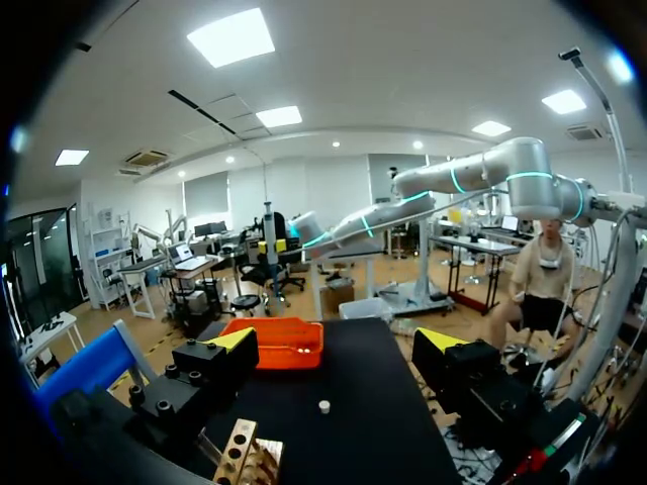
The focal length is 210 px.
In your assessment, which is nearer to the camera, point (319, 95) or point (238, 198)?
point (319, 95)

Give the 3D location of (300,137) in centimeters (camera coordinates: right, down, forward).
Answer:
(-60.6, -208.4, 346.5)

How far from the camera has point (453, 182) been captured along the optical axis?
0.479 meters

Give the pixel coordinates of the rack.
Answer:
[240,453]

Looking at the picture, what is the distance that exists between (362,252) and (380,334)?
4.277ft

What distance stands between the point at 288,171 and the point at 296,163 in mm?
285

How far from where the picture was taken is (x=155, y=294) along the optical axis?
3.008 metres

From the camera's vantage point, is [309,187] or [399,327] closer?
[399,327]

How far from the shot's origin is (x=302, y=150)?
14.092ft

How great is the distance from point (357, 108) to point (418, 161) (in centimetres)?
317.3

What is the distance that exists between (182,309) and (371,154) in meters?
5.199

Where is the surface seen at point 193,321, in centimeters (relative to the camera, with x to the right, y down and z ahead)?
(-171.0, 84.1, 211.0)

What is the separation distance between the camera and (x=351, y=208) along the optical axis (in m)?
5.290

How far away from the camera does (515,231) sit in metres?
2.427

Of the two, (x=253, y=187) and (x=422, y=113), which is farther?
(x=253, y=187)

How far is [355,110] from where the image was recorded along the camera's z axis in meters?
2.686

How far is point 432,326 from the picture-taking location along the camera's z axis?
1858 mm

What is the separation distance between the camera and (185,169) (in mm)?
3768
